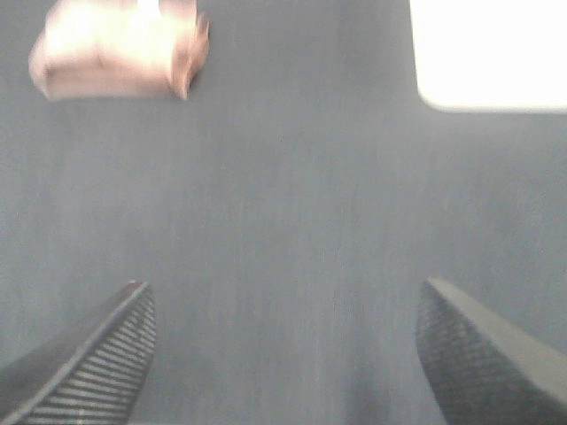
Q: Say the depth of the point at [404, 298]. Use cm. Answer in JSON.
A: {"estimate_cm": 34.5}
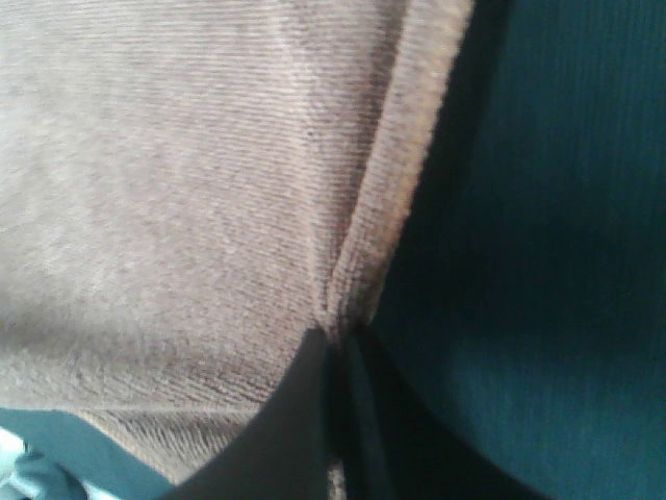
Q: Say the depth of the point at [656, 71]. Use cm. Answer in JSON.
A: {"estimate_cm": 8.8}
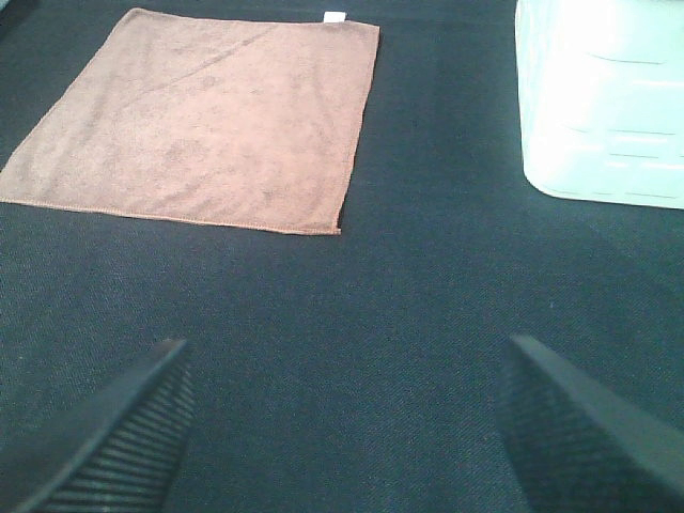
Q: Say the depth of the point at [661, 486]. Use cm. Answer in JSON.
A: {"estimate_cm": 6.5}
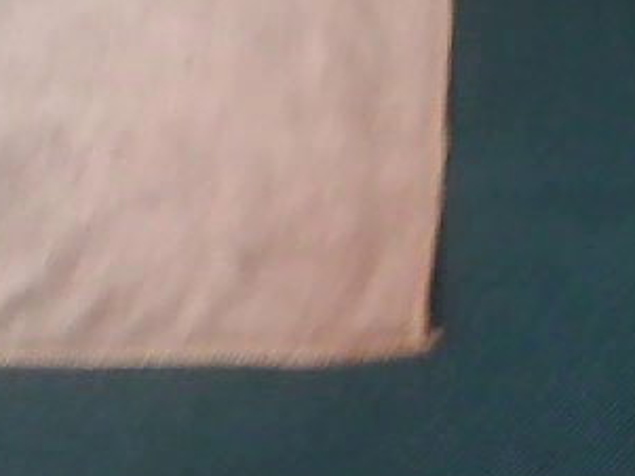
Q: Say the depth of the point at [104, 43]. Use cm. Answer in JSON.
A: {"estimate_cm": 45.4}
